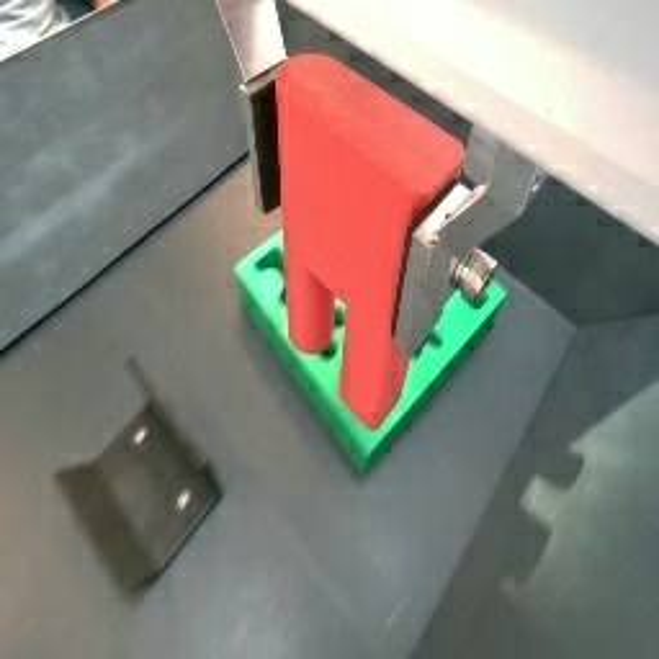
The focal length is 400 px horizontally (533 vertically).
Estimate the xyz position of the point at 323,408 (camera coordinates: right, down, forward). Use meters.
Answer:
(0.001, 0.064, 0.435)

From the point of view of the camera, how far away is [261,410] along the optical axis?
0.456 m

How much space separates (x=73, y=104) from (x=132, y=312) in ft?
0.709

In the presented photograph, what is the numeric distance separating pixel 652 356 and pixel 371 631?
13.82 inches

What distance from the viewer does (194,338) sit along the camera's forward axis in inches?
19.46

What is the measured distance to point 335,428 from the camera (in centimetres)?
42.9

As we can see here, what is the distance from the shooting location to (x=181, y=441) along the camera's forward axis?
0.380m

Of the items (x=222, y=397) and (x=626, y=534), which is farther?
(x=222, y=397)

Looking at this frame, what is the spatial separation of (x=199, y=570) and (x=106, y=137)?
428mm

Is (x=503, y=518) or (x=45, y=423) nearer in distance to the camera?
(x=503, y=518)

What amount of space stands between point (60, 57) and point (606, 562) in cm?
70.6

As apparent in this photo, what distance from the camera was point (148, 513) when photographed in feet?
1.313

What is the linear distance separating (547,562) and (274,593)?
0.243 metres

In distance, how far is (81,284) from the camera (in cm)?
51.6

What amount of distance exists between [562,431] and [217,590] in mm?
368

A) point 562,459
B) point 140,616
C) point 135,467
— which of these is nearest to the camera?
point 140,616

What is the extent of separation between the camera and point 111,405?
45.5 cm

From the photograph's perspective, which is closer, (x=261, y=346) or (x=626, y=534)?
(x=626, y=534)

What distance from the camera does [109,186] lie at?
53.2 centimetres

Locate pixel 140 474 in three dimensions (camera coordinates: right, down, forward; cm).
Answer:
(-18.9, 11.4, 41.6)

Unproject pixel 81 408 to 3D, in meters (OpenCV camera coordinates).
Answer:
(-0.273, 0.067, 0.452)

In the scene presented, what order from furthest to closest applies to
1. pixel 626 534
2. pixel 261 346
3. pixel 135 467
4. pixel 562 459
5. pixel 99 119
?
pixel 99 119, pixel 261 346, pixel 135 467, pixel 562 459, pixel 626 534

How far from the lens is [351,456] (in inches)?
16.87
